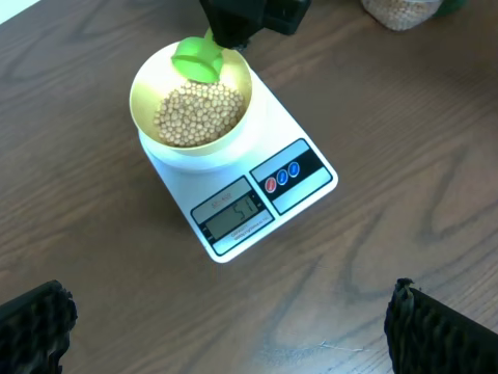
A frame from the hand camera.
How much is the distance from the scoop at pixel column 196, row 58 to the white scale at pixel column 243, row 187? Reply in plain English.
Taking depth into account, the scoop at pixel column 196, row 58 and the white scale at pixel column 243, row 187 are 13.0 cm apart.
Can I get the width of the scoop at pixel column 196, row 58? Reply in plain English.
The width across the scoop at pixel column 196, row 58 works out to 4.4 cm.
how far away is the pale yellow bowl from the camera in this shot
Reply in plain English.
The pale yellow bowl lies at roughly 34.6 cm from the camera.
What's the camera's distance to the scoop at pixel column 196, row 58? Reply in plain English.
The scoop at pixel column 196, row 58 appears at a camera distance of 28.5 cm.
